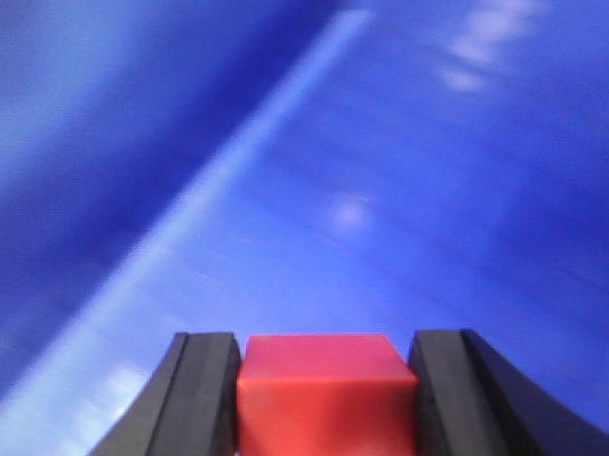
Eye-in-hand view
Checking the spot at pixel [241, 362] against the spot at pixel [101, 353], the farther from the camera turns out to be the spot at pixel [101, 353].
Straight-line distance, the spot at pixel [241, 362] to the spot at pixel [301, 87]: 34.0 cm.
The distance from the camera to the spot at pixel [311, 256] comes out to 35.8 cm.
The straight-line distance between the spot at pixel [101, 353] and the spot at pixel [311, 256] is 13.8 cm.
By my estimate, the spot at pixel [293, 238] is 36.4 cm from the camera.
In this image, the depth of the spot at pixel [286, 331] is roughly 33.4 cm.
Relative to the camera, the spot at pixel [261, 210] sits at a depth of 37.5 cm.
